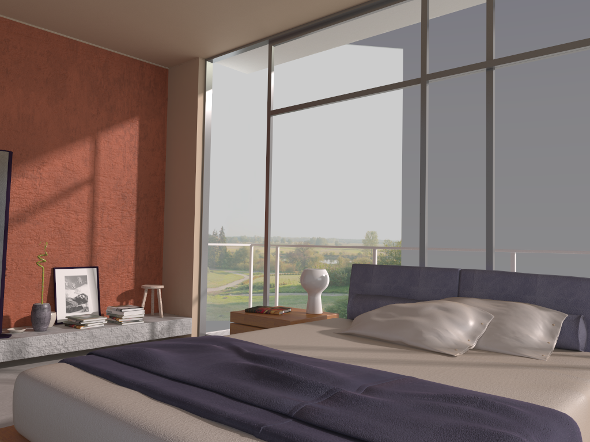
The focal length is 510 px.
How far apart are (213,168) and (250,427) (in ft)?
70.6

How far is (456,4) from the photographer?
4.35m

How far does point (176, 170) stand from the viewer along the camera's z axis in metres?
5.87

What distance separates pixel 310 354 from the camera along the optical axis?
8.07 feet

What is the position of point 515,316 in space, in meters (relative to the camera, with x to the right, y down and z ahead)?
(1.17, 0.51, 2.71)

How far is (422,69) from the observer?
396 cm

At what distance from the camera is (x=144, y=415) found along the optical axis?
5.12ft

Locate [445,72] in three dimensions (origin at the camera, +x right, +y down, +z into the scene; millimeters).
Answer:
(1127, -1114, 3838)

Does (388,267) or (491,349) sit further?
(388,267)

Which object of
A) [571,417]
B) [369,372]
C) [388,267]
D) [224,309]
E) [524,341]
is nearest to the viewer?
[571,417]

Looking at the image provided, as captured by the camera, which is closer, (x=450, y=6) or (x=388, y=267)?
(x=388, y=267)

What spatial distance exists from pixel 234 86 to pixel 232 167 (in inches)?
143

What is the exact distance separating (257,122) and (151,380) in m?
21.6

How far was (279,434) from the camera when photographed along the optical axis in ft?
4.48

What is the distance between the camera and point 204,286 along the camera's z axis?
567 centimetres

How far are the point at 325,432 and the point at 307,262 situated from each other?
21.6m

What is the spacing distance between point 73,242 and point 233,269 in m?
17.4

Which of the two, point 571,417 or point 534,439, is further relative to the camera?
point 571,417

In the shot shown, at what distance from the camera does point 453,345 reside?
102 inches

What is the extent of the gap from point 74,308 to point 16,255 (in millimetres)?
750

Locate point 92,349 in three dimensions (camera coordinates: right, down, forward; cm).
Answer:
(-204, 129, 515)

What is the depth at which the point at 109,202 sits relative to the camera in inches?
216

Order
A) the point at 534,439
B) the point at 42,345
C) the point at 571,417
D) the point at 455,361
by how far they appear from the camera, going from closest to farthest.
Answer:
the point at 534,439 → the point at 571,417 → the point at 455,361 → the point at 42,345
